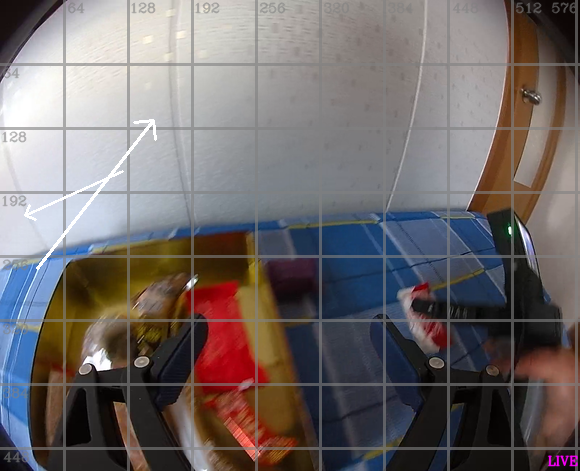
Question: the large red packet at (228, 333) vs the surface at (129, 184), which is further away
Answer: surface at (129, 184)

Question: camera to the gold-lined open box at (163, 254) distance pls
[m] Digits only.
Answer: 0.241

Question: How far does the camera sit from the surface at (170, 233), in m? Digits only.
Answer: 0.322

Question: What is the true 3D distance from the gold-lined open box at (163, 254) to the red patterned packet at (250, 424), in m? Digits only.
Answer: 0.210

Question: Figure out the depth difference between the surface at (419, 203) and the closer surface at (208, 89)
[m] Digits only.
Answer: 0.240

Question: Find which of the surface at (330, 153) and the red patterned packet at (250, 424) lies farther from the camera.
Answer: surface at (330, 153)

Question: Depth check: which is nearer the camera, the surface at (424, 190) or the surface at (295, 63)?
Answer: surface at (295, 63)

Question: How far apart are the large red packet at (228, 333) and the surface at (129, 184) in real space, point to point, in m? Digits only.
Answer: 0.283

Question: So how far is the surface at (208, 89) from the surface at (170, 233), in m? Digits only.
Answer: 0.227

